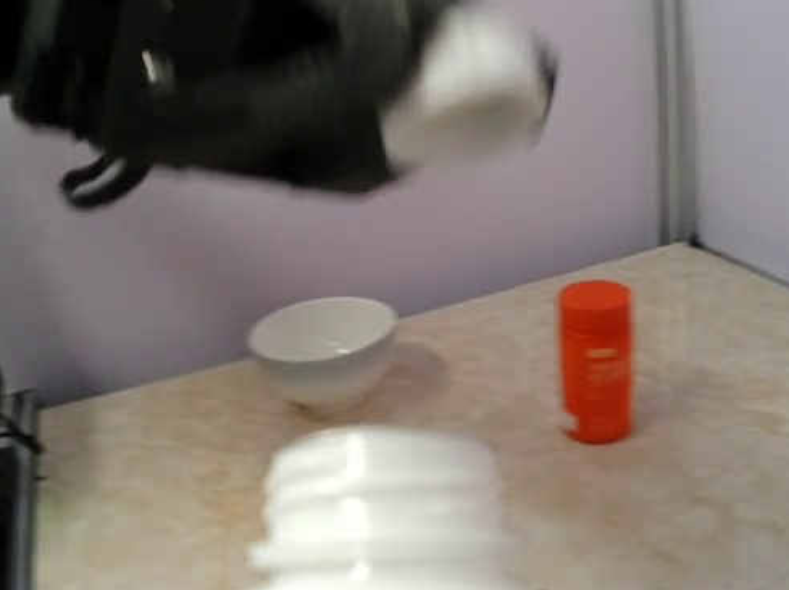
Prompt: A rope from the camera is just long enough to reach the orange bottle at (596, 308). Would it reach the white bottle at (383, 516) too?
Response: yes

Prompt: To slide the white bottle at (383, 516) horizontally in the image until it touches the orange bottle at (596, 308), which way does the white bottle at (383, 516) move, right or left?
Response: right

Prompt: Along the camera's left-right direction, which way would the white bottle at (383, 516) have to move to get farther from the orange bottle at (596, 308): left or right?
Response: left

